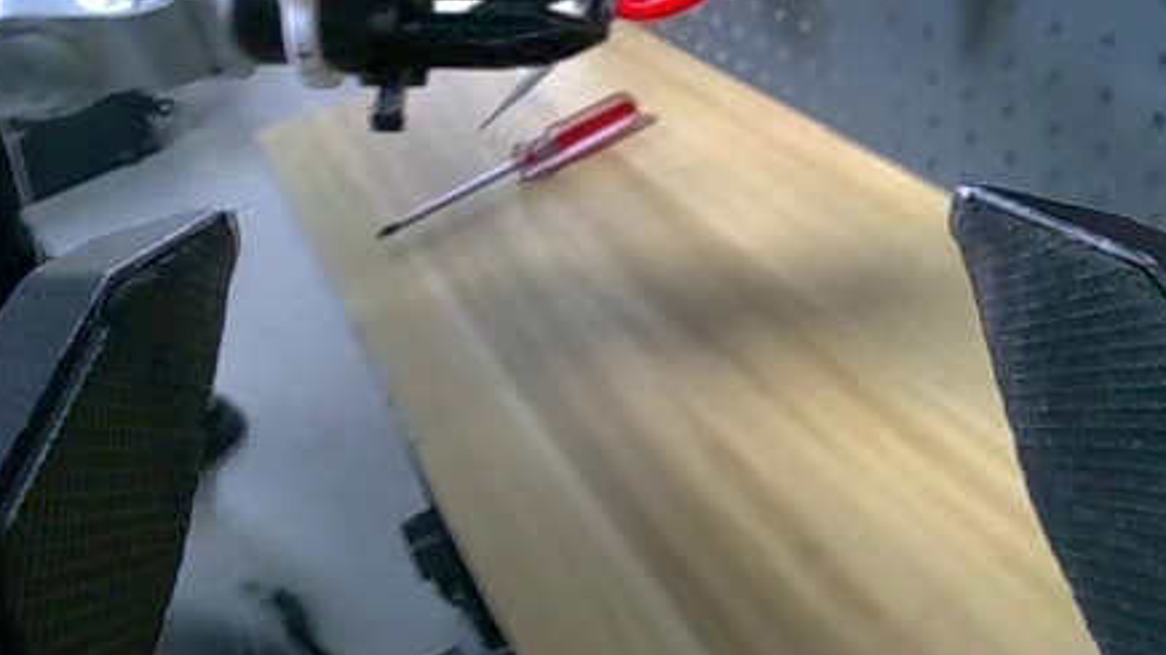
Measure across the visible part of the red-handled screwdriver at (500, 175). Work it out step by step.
Real size ≈ 17.9 cm
Edges: (380, 236), (639, 106)
Size in pixels = √((639 - 380)² + (236 - 106)²) = 290 px
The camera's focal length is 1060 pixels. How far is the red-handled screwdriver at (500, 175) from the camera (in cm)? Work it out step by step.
Distance from the camera = focal length · real size / size in pixels = 1060 · 17.9 / 290 = 65.4 cm
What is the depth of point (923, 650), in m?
0.323
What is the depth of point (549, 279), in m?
0.541
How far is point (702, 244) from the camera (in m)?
0.535
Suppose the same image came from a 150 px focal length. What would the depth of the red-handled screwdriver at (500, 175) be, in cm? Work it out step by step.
Distance from the camera = focal length · real size / size in pixels = 150 · 17.9 / 290 = 9.3 cm
